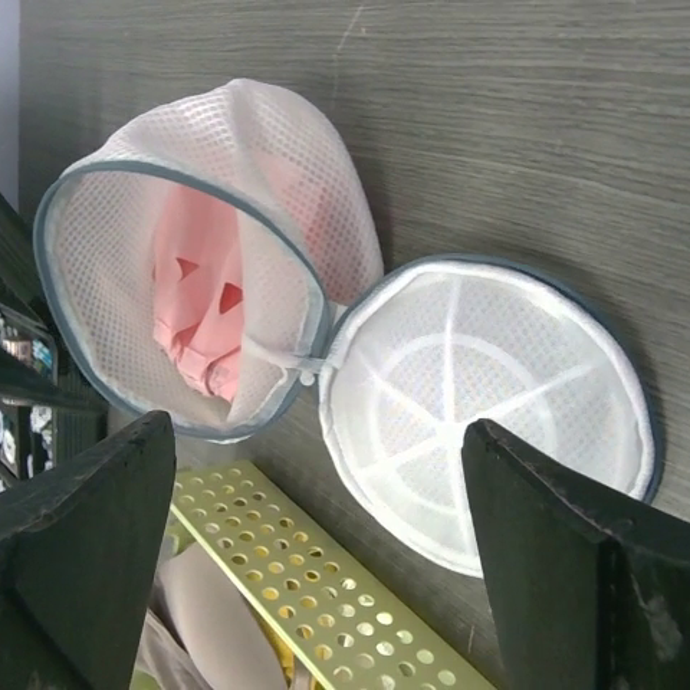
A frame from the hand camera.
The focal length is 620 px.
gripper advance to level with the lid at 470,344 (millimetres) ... 96
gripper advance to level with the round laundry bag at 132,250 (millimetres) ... 205
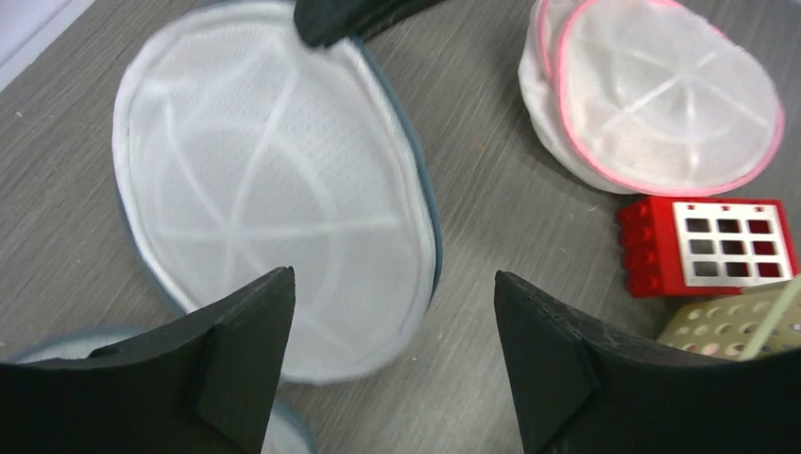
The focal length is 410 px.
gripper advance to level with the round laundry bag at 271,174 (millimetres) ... 30
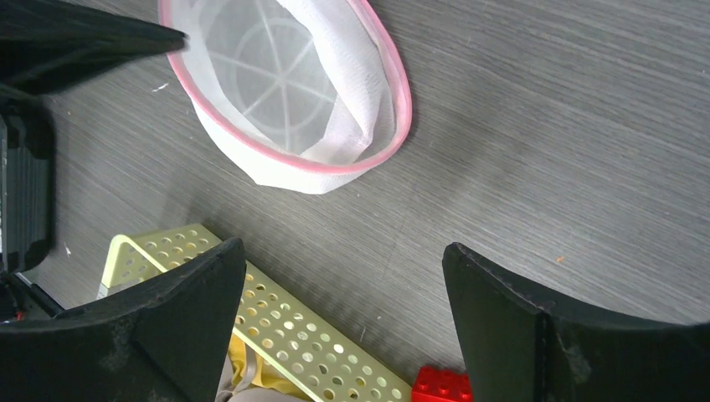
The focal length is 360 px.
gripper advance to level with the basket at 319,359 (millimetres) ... 8
